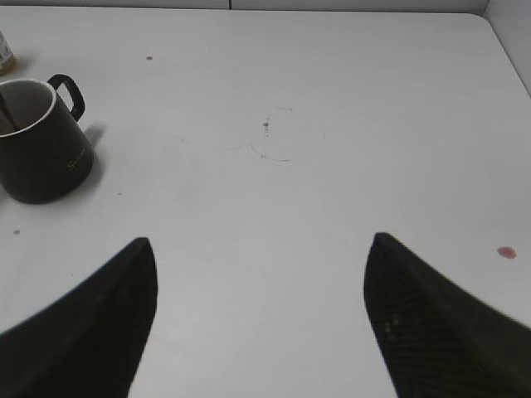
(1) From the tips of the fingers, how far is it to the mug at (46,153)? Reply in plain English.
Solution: The Euclidean distance from the gripper fingertips to the mug at (46,153) is 12.3 in.
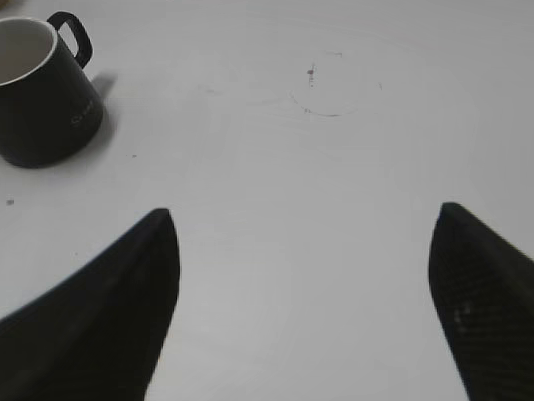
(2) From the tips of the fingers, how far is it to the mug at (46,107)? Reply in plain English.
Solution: The Euclidean distance from the gripper fingertips to the mug at (46,107) is 12.3 in.
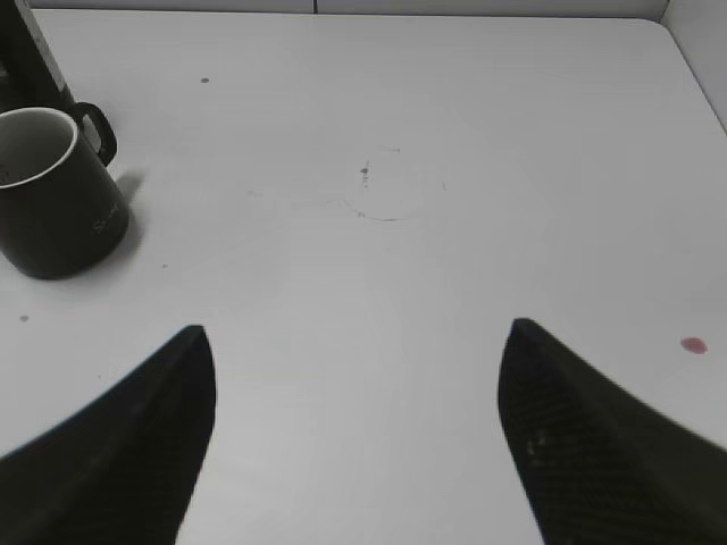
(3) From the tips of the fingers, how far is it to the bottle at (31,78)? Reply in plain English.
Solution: The Euclidean distance from the gripper fingertips to the bottle at (31,78) is 17.5 in.
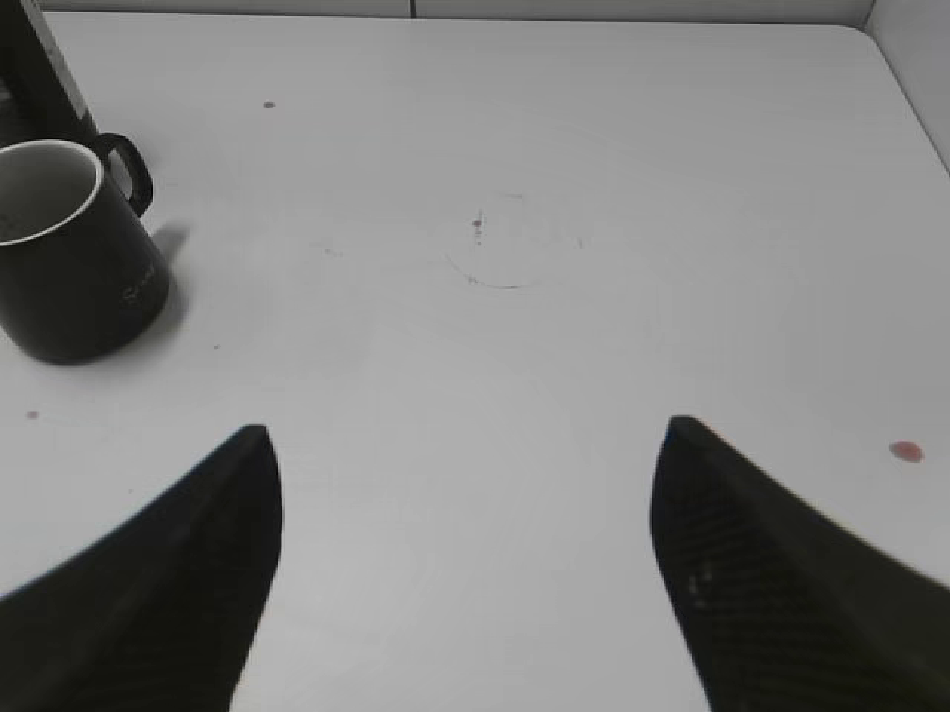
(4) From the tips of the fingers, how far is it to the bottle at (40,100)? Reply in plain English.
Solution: The Euclidean distance from the gripper fingertips to the bottle at (40,100) is 17.4 in.
